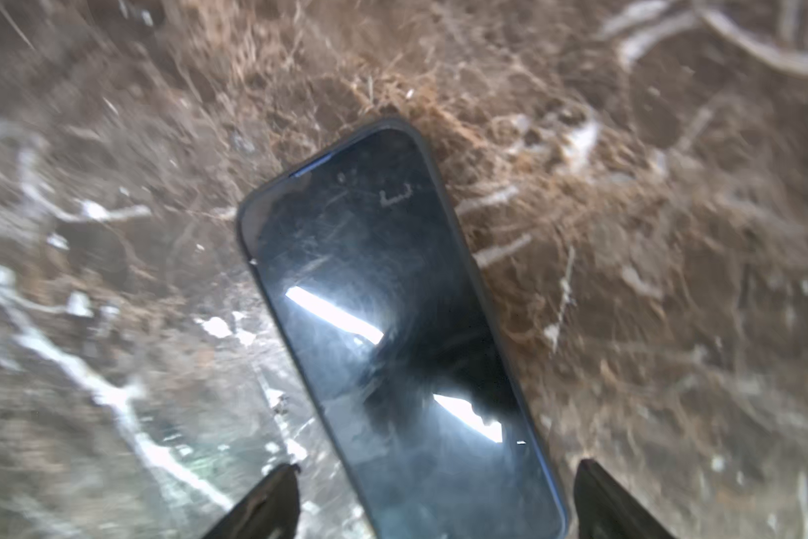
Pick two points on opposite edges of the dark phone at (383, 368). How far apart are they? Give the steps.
Real size: about 7.3 cm
Edges: (311, 399), (496, 321)
Size in pixels = sqrt((496 - 311)^2 + (399 - 321)^2) = 201 px
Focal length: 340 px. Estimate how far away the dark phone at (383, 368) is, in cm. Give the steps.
Distance from the camera = focal length * real size / size in pixels = 340 * 7.3 / 201 = 12.3 cm
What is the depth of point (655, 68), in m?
0.10
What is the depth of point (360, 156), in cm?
10.4
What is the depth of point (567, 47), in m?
0.10
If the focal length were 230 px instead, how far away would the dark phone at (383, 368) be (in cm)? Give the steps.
Distance from the camera = focal length * real size / size in pixels = 230 * 7.3 / 201 = 8.4 cm
